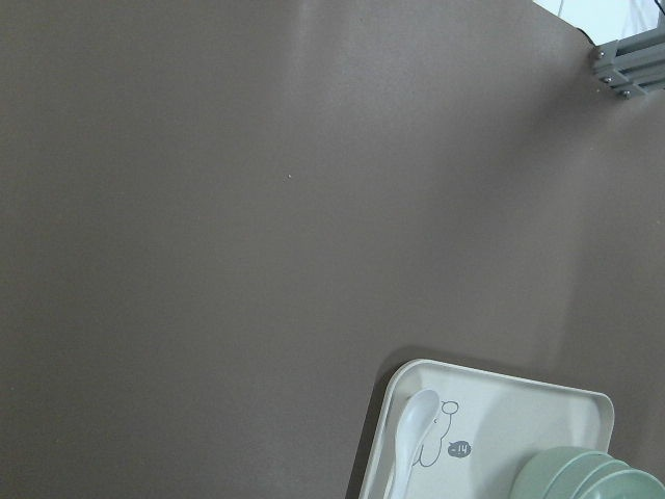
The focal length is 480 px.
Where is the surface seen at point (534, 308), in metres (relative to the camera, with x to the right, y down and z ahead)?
(0.204, 0.057, 0.490)

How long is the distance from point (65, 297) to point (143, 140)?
0.114m

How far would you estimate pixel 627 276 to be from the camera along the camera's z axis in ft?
1.806

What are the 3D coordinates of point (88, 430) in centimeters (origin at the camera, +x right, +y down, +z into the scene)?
(-16.2, 11.9, 32.0)

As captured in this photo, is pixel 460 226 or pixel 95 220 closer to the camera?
pixel 95 220

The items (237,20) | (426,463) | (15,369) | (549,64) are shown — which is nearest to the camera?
(15,369)

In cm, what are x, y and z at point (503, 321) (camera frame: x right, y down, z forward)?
(16.7, 6.8, 47.3)

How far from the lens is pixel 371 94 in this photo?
1.295ft

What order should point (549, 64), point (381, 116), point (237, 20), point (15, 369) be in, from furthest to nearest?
point (549, 64), point (381, 116), point (237, 20), point (15, 369)

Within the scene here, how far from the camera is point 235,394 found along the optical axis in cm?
36.2

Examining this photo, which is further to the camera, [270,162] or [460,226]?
[460,226]

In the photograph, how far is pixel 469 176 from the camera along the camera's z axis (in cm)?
44.3

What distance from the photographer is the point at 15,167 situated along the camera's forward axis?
0.294 m

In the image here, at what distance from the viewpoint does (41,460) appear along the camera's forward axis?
0.309 m

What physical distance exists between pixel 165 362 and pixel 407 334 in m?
0.202

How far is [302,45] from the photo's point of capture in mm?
367

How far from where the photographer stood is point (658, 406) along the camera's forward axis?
595mm

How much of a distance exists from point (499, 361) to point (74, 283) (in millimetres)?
378

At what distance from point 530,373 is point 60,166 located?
1.492 feet

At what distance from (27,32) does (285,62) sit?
166 mm

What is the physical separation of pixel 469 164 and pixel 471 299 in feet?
0.411

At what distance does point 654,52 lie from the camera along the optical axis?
44.2cm

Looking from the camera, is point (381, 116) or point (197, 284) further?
point (381, 116)
